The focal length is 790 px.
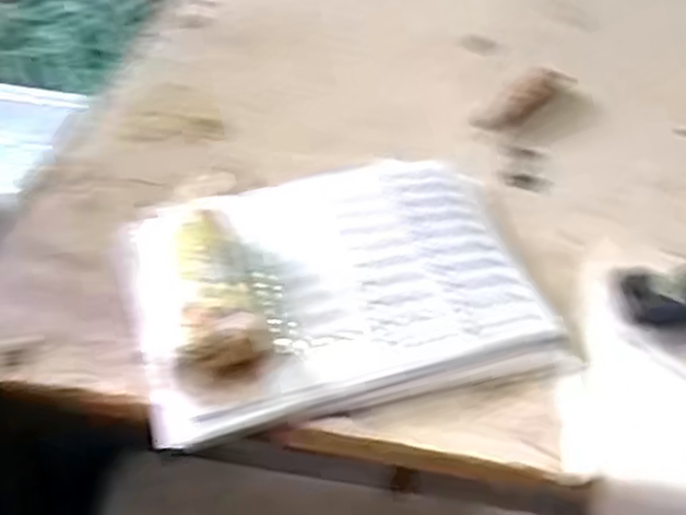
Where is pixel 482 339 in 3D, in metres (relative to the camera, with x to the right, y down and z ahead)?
(0.091, 0.053, 0.514)

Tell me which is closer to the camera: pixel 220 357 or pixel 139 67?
pixel 220 357

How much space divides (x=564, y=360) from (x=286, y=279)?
0.636 feet

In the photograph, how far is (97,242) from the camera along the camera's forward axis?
60.0cm

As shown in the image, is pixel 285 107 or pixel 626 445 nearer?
pixel 626 445

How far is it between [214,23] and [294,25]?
8.3 centimetres

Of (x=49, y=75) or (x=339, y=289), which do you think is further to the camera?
(x=49, y=75)

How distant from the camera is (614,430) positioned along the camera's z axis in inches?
18.74

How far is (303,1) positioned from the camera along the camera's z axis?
86.8 cm

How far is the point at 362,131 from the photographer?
725 mm

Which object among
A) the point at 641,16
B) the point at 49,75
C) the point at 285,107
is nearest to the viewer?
the point at 285,107

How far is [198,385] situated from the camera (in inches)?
18.63

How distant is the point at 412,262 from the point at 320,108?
242 mm

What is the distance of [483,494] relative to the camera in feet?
1.595

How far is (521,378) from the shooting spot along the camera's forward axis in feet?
1.654

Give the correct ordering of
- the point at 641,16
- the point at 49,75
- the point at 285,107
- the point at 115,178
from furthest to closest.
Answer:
the point at 49,75, the point at 641,16, the point at 285,107, the point at 115,178

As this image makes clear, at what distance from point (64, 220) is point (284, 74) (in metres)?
0.274

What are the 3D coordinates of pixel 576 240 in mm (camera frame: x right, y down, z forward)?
(178, -13, 598)

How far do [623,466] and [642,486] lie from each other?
1.5 cm

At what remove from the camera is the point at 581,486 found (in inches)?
17.76

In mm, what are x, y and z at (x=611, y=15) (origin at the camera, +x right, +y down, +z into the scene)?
(315, -284, 919)

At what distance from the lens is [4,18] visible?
1.193 m

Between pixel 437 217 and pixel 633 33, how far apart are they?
0.448 m
